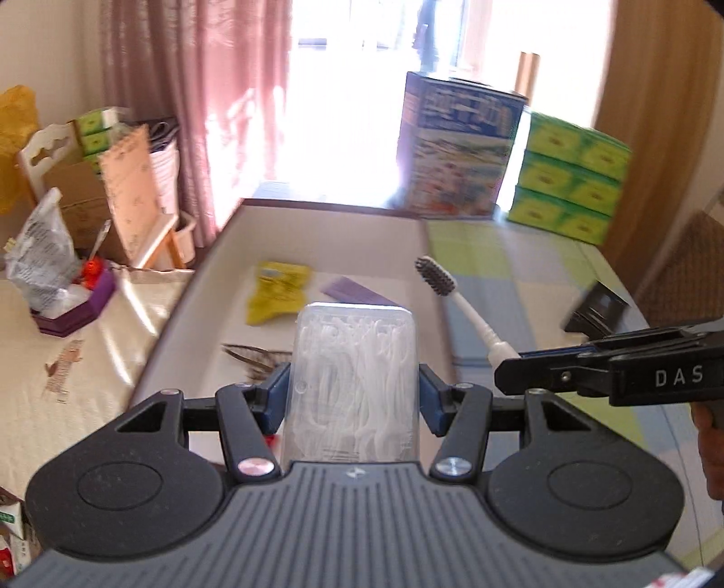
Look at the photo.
Q1. Find a purple tray and give the pixel.
A1. column 73, row 312

Q2. I want to know how far the purple card is from the camera. No need to be exact. Don't use digits.
A2. Forty-six centimetres.

Q3. Point to a yellow packet.
A3. column 278, row 292

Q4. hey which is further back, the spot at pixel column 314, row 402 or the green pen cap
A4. Not in the image.

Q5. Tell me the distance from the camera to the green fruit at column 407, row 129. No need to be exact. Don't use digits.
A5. No green fruit in this image.

Q6. Where in the image can you see a checked cloth?
A6. column 521, row 281

